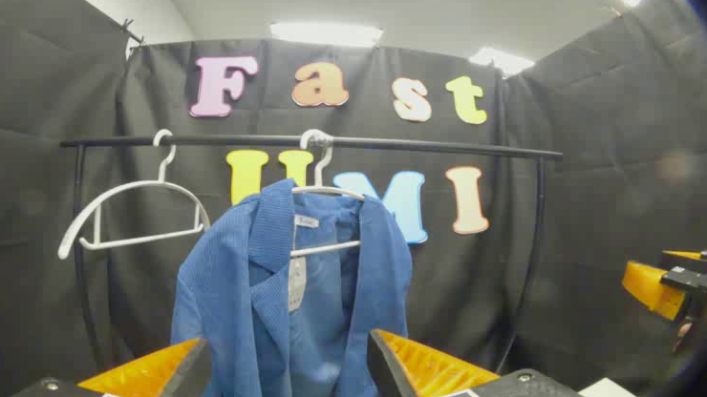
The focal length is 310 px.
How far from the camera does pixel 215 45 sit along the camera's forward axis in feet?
4.194

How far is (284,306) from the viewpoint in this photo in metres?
0.428

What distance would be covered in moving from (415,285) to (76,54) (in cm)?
188.8

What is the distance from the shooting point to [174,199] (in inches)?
43.26

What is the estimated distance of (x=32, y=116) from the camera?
585mm

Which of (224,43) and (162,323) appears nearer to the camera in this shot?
(162,323)

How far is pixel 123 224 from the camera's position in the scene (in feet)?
3.339

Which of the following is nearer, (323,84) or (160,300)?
(160,300)

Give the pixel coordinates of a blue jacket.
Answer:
(288, 312)

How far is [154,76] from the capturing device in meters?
1.173

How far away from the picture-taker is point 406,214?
122.2 cm

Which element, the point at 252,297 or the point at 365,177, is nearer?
the point at 252,297

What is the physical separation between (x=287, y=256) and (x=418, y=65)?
1.109 metres

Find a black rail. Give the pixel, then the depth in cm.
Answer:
[249, 140], 53.2 cm

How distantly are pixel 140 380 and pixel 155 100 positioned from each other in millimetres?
1523

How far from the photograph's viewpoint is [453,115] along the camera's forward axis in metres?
1.148

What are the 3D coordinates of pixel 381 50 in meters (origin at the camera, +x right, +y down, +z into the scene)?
(0.155, -0.725, 1.189)

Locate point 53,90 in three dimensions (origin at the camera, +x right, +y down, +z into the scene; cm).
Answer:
(-114.8, -48.7, 68.1)

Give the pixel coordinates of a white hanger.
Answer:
(326, 249)

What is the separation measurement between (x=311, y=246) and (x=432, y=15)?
2.931 meters
